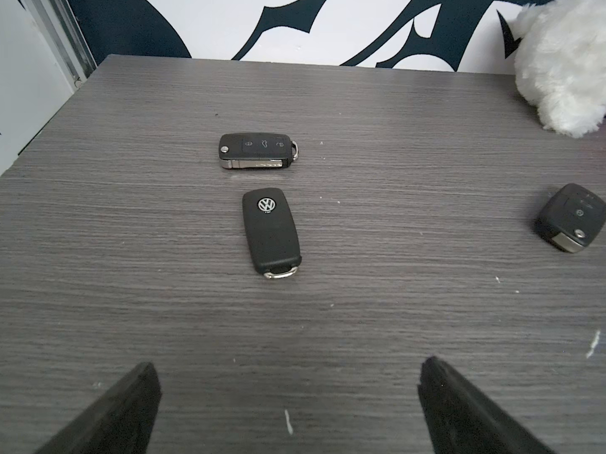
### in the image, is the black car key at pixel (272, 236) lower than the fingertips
No.

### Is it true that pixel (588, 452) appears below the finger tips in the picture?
Yes.

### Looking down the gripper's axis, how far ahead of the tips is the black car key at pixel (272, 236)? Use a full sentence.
The remaining forward travel before the fingers are even with the black car key at pixel (272, 236) is 10.3 cm.

